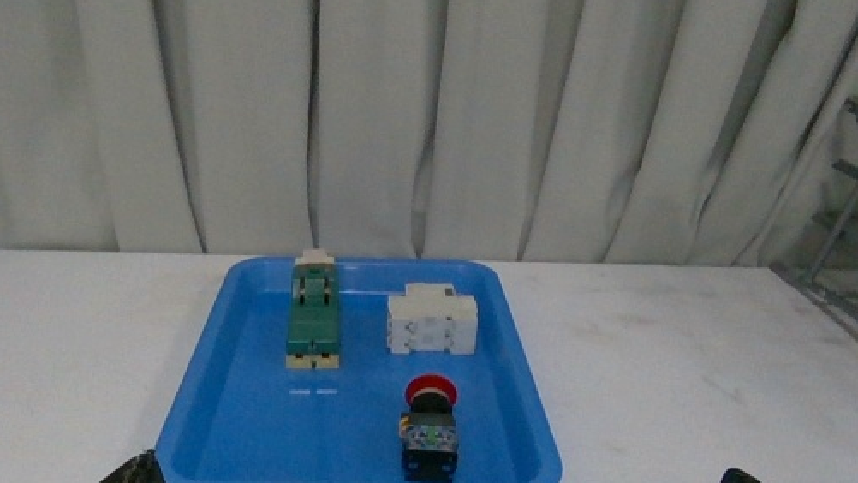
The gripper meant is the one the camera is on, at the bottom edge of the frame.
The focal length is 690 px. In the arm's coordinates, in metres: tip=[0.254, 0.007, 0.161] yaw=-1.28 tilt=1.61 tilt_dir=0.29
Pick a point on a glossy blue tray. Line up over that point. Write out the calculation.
Glossy blue tray: pixel (221, 430)
Going straight down, the gripper lands: below the picture
Offset right in the picture ≈ -0.109 m
Offset up in the picture ≈ 0.332 m
Picture right, in the arm's axes = (cos(yaw), sin(yaw)) = (cos(-1.28), sin(-1.28)) = (0.287, -0.958)
Picture up, in the arm's axes = (-sin(yaw), cos(yaw)) = (0.958, 0.287)
Move = offset right × picture right + offset up × picture up = -0.109 × (0.287, -0.958) + 0.332 × (0.958, 0.287) = (0.287, 0.200) m
New position = tip + move = (0.254, 0.007) + (0.287, 0.200) = (0.541, 0.207) m
Length of the move = √(0.287² + 0.200²) = 0.350 m
Lined up before moving (within 0.02 m)? 0.350 ≥ 0.02, so no
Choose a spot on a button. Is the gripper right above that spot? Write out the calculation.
Button: pixel (430, 430)
Going straight down, the gripper lands: below the picture
Offset right in the picture ≈ 0.041 m
Offset up in the picture ≈ 0.294 m
Picture right, in the arm's axes = (cos(yaw), sin(yaw)) = (cos(-1.28), sin(-1.28)) = (0.287, -0.958)
Picture up, in the arm's axes = (-sin(yaw), cos(yaw)) = (0.958, 0.287)
Move = offset right × picture right + offset up × picture up = 0.041 × (0.287, -0.958) + 0.294 × (0.958, 0.287) = (0.293, 0.045) m
New position = tip + move = (0.254, 0.007) + (0.293, 0.045) = (0.547, 0.052) m
Length of the move = √(0.293² + 0.045²) = 0.296 m
Lined up (within 0.02 m)? 0.296 ≥ 0.02, so no
